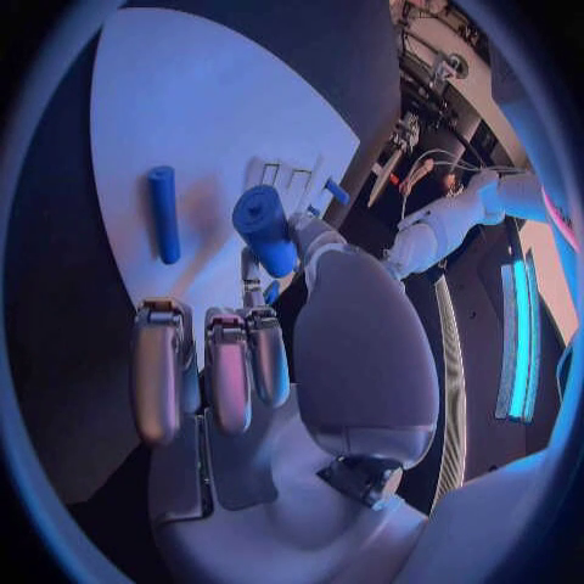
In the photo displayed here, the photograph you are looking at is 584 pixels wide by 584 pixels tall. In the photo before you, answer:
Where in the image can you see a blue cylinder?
(265, 226)

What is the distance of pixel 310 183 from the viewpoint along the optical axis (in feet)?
0.721

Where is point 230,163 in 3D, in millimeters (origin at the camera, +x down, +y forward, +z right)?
(-78, 107, -44)

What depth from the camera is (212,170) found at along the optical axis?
0.099 meters

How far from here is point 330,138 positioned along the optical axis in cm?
18.4

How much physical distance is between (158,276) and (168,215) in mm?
56

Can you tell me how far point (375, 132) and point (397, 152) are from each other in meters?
1.272

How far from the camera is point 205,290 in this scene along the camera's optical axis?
0.573 ft

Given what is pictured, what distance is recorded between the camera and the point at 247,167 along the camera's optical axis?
0.402 feet

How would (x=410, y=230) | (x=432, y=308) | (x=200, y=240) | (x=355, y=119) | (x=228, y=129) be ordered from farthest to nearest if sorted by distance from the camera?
1. (x=432, y=308)
2. (x=410, y=230)
3. (x=355, y=119)
4. (x=200, y=240)
5. (x=228, y=129)

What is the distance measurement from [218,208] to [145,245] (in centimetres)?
6.4

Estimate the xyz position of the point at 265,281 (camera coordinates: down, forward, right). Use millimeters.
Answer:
(-14, 325, -44)

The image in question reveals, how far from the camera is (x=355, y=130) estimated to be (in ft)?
0.737

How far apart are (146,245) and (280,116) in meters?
0.133

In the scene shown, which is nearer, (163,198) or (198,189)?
(163,198)

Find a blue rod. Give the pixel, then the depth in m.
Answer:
(164, 215), 0.074 m

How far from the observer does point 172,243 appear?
88 mm

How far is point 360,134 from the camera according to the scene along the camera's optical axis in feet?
0.820

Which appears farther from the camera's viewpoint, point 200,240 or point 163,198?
point 200,240
